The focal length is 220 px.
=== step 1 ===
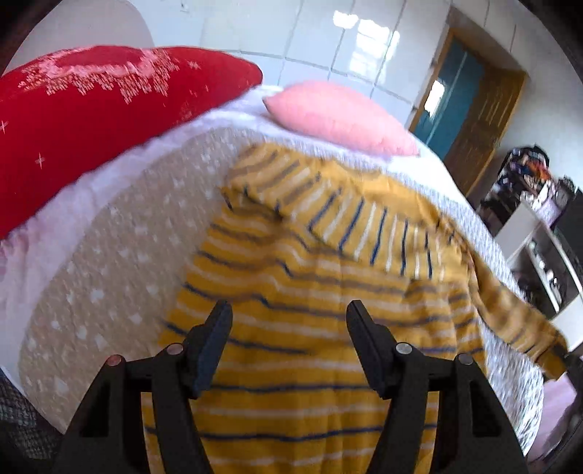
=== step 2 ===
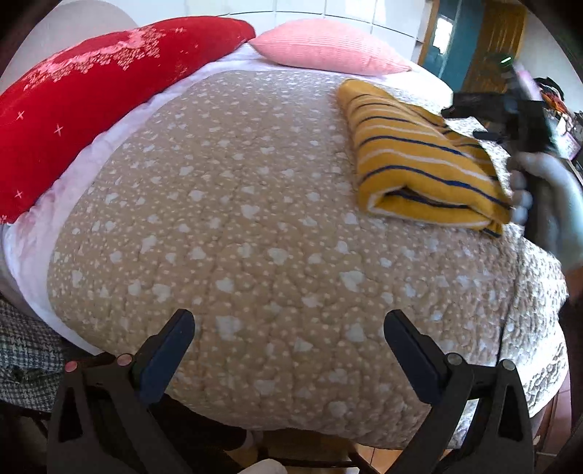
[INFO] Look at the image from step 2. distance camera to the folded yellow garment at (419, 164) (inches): 6.4
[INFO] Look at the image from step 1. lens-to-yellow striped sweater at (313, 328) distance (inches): 6.6
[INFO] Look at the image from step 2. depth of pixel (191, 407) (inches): 4.4
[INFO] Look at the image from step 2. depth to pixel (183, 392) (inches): 4.5
